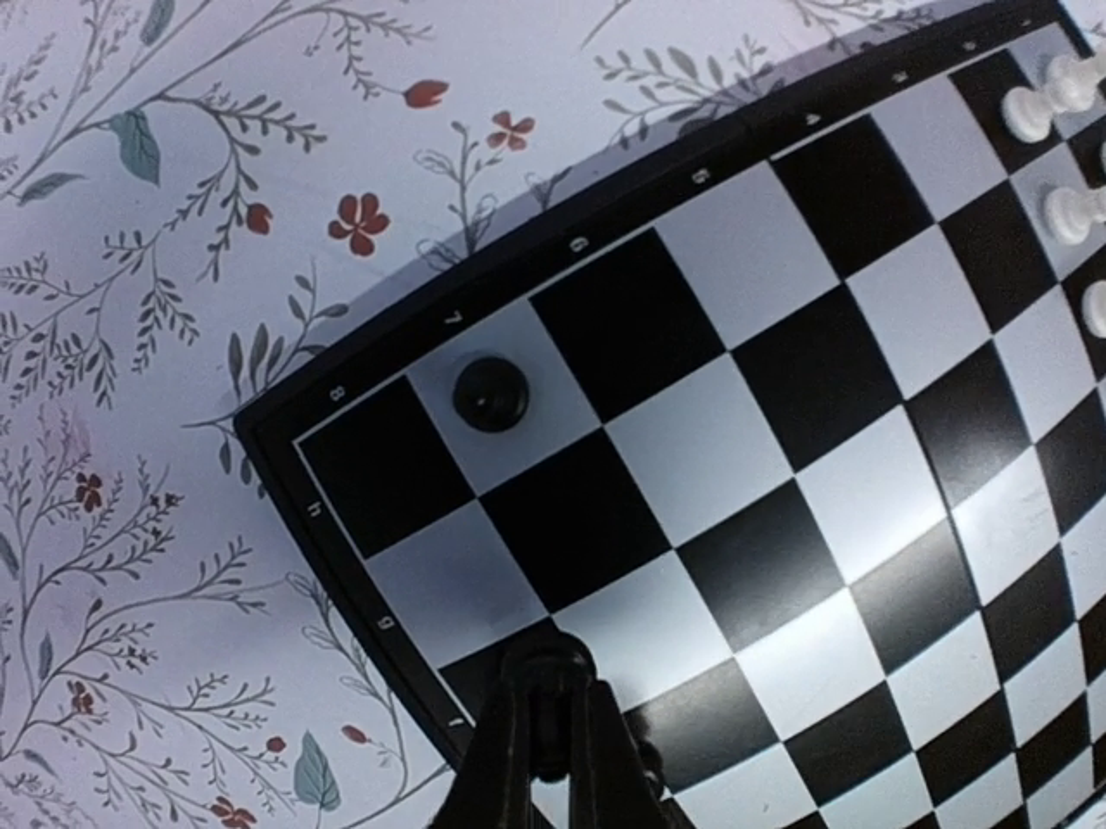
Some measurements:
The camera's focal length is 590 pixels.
[INFO] the checkered board camera distance: 122 millimetres
[INFO] width (the black pawn): 16 millimetres
[INFO] camera depth of the floral cloth: 144 millimetres
